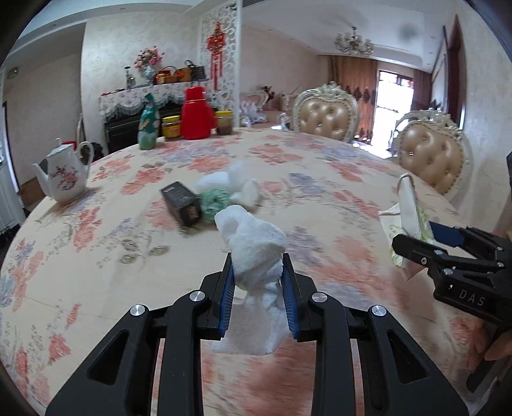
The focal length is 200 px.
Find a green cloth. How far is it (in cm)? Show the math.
Position in the image: (216, 200)
Opposite edges: (201, 208), (230, 203)
Span in the image = sqrt((230 - 201)^2 + (208 - 203)^2) = 29 px
True span ≈ 4.4 cm
Distance from the camera = focal length * true span / span in the image = 200 * 4.4 / 29 = 30.3 cm
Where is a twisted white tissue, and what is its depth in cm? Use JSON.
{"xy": [258, 324], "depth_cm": 9.2}
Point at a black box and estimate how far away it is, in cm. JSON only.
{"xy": [184, 204], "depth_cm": 26.6}
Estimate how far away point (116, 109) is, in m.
1.59
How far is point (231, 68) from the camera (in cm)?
199.9
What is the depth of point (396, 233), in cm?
16.8
